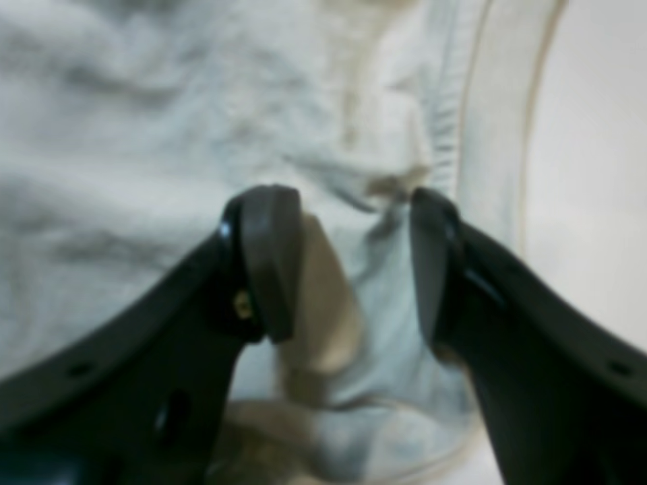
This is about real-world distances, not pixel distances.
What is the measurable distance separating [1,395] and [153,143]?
83 millimetres

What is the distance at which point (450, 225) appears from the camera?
8.4 cm

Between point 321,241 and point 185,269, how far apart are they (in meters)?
0.039

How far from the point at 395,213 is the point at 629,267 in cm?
7.0

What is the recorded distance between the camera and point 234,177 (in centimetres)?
11.5

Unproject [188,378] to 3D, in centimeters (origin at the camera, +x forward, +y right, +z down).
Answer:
(7.5, -2.6, 2.7)

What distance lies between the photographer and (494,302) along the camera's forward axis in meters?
0.072

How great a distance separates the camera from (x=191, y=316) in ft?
0.246

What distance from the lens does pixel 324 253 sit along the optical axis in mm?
110

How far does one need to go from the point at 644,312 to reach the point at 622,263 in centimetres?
1.5

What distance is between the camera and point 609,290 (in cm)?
10.1

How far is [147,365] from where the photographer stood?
6.3cm

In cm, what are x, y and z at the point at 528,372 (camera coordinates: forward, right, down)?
(6.3, 3.7, 2.3)

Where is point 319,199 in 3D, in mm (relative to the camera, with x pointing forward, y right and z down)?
(111, -1, -13)

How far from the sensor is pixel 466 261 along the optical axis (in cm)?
8.2

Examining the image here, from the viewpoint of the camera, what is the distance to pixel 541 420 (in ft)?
0.199

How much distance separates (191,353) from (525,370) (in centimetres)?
6.4
